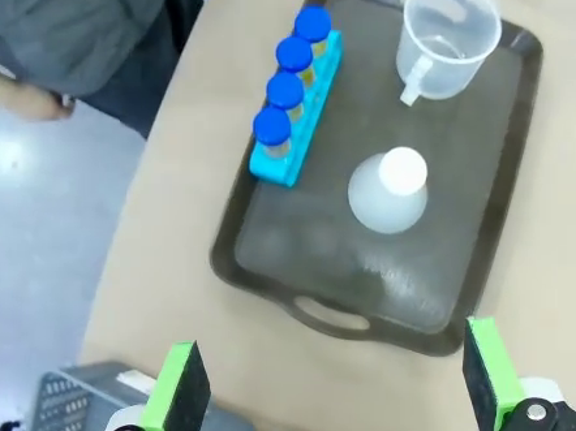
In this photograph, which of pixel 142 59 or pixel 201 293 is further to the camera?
pixel 142 59

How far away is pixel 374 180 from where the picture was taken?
0.418 meters

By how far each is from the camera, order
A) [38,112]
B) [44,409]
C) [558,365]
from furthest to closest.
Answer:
[38,112] > [558,365] > [44,409]

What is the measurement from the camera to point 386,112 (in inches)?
20.27

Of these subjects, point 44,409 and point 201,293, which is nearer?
point 44,409

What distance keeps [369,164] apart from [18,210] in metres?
1.544

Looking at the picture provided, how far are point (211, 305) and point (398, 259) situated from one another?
0.212 m

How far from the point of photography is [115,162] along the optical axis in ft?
5.033

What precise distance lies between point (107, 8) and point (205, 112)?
20.8 centimetres

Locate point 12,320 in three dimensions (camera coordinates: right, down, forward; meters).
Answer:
(-1.022, 0.393, 1.522)

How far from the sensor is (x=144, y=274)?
0.534 meters

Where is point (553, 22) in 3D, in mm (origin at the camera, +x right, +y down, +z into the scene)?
(342, -248, 508)

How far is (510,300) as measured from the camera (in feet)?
1.592

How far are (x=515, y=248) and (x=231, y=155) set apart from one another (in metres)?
0.340

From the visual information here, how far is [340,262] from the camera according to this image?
505mm

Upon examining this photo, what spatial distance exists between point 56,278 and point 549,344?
60.02 inches

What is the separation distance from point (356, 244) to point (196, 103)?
249 mm

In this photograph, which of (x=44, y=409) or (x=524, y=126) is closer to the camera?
(x=44, y=409)

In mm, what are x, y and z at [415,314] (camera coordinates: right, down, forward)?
(137, 107, 492)

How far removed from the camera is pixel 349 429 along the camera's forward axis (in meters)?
0.490

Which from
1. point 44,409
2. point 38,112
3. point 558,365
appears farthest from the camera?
point 38,112

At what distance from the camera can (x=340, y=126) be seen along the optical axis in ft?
1.702

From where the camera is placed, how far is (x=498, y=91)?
0.504 metres
